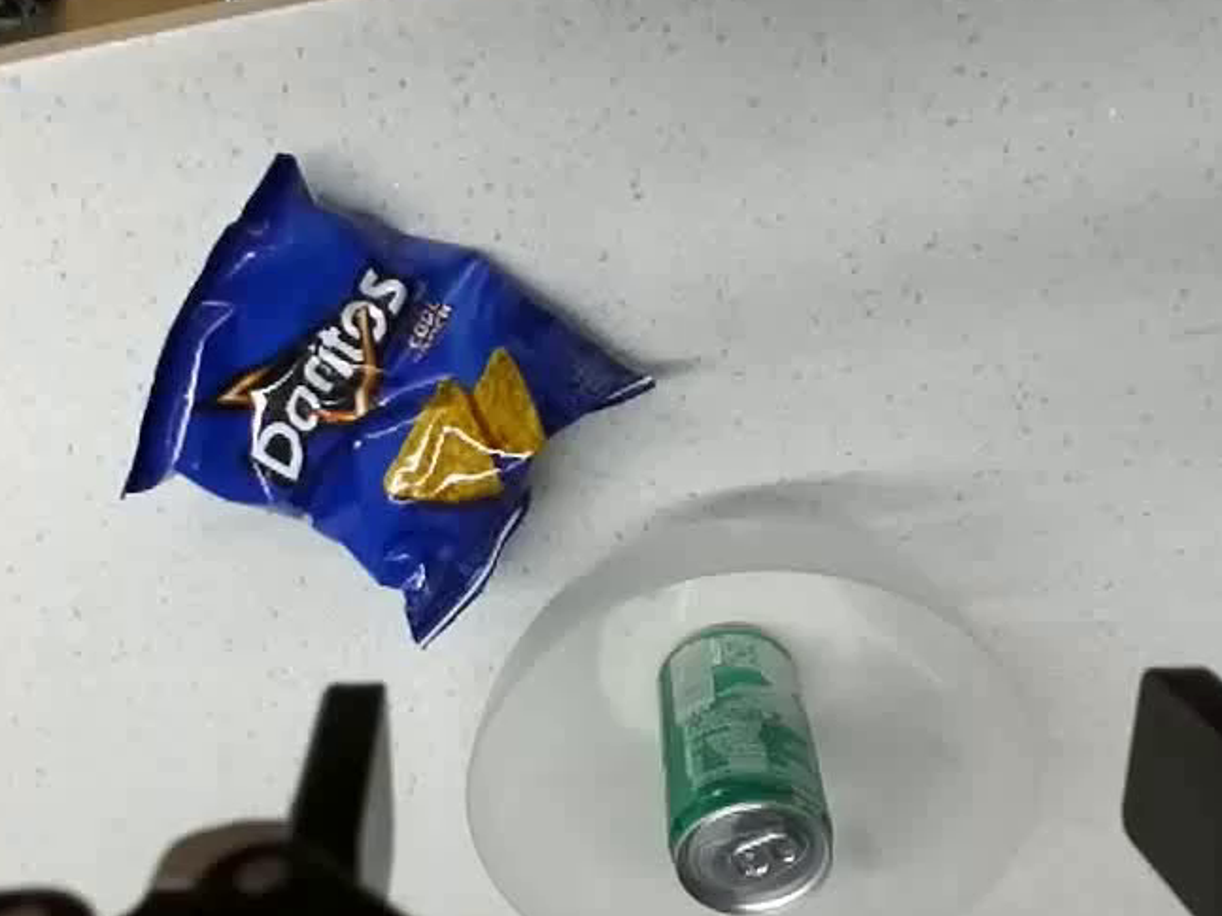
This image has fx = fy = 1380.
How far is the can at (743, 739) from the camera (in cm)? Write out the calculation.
Physical size ≈ 11.2 cm
Opposite edges: (737, 625), (754, 913)
Size in pixels = sqrt((754 - 737)^2 + (913 - 625)^2) = 289 px
Depth = focal length * physical size / size in pixels = 1380 * 11.2 / 289 = 53.5 cm
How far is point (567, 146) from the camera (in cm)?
44.8
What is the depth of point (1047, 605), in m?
0.539
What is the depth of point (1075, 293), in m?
0.468
